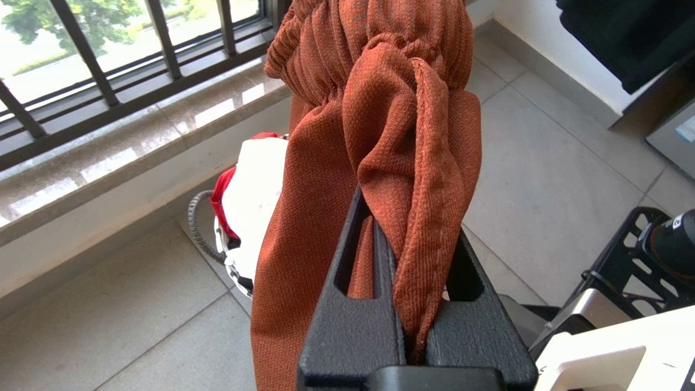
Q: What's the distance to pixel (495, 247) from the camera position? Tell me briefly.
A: 106.5 cm or so.
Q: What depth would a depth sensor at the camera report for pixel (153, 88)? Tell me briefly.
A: About 79.5 cm.
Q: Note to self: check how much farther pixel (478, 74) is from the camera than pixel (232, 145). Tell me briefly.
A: by 48.8 cm
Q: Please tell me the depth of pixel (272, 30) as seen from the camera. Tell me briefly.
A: Depth: 90.8 cm.
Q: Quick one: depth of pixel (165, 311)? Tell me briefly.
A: Close to 88.9 cm.
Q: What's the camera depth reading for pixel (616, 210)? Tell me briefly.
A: About 117.8 cm.
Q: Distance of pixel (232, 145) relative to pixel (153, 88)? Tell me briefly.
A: Around 21.2 cm, point to point.
